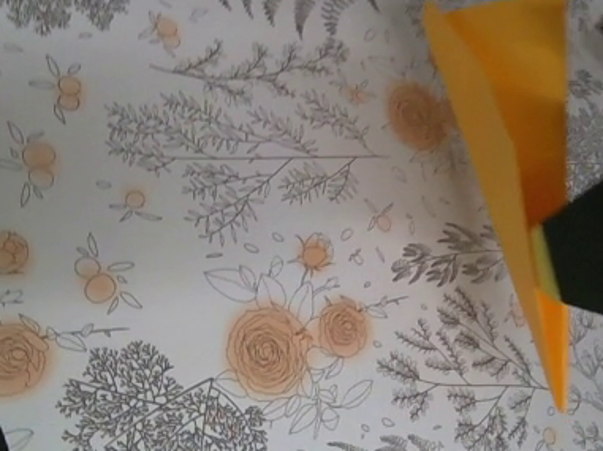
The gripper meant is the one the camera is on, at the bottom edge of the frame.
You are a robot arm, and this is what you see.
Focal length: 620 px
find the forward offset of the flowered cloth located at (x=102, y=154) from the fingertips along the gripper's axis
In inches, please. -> 7.3in from the fingertips.
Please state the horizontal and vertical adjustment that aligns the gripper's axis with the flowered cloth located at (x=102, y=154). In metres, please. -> To center the flowered cloth located at (x=102, y=154) on the tool axis, the gripper moves 0.087m left and 0.021m down.
